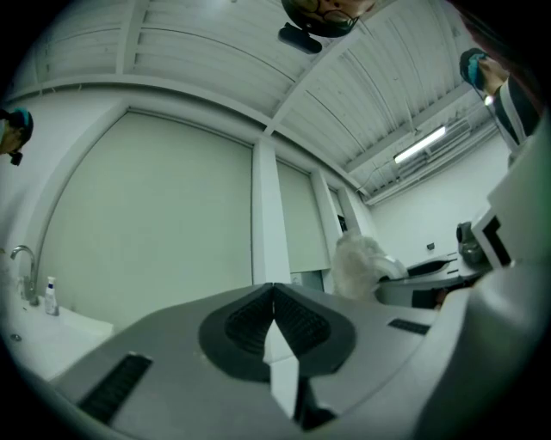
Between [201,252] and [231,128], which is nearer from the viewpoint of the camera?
[201,252]

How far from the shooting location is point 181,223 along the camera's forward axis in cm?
74.3

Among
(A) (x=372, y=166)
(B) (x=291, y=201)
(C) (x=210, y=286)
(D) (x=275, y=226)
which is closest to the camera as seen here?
(C) (x=210, y=286)

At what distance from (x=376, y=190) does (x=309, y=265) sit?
291.9 cm

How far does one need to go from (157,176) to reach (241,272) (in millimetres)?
941

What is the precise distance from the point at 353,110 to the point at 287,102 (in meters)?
0.94

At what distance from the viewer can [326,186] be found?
5.821ft

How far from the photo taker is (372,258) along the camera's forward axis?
0.483 ft

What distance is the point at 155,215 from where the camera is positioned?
65.4 cm

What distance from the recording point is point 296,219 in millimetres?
1408

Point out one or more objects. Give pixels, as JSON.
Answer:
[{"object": "duster", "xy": [356, 263]}]

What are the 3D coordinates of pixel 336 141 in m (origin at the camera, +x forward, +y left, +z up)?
(1.749, -0.934, 1.234)

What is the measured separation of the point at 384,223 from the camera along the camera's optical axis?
257.1 cm

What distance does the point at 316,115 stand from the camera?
54.55 inches

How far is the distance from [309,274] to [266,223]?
0.94 meters

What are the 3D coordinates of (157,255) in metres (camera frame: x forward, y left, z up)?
(0.590, 0.692, -0.210)

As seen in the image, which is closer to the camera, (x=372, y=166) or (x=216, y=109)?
(x=216, y=109)

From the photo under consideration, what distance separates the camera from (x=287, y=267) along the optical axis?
0.90 meters
